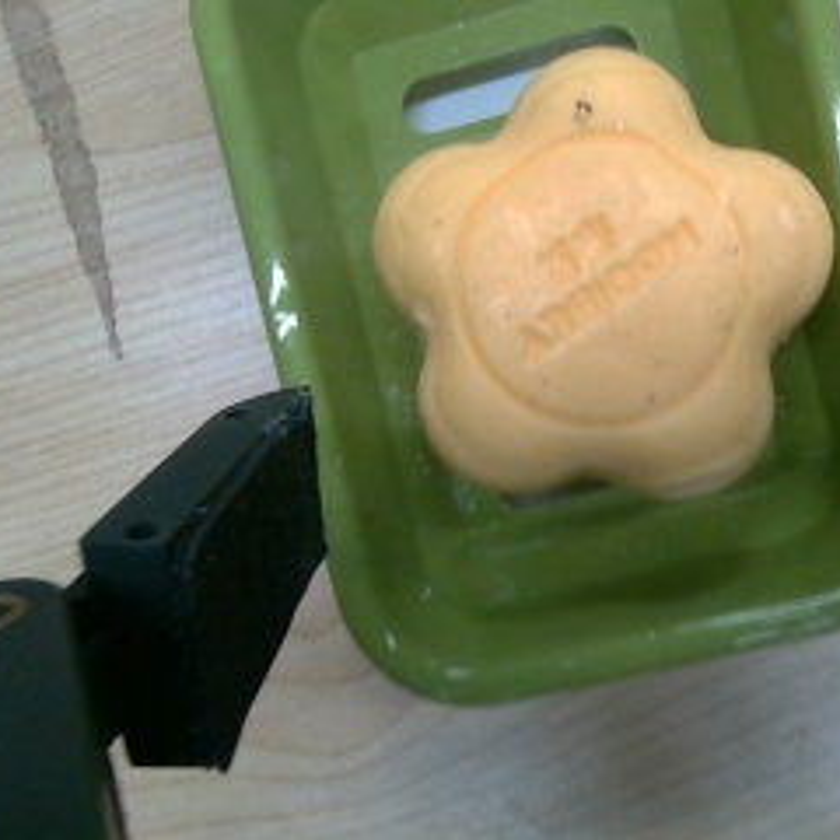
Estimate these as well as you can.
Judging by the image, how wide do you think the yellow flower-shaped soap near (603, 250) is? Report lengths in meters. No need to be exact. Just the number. 0.05
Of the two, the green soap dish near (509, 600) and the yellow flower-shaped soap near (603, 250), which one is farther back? green soap dish
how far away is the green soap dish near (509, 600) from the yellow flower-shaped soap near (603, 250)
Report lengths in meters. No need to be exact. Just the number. 0.06
